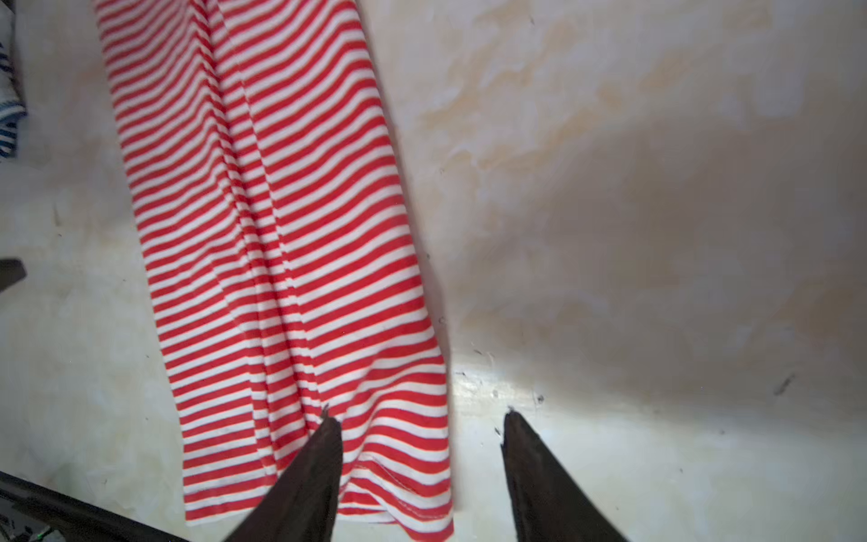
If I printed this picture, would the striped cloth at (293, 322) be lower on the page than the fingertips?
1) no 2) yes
1
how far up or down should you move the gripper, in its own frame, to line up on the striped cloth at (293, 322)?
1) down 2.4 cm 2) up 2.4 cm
1
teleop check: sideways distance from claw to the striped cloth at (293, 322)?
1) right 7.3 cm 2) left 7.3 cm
2
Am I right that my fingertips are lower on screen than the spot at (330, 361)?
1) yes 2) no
1
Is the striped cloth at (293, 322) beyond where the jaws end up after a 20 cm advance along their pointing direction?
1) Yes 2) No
2
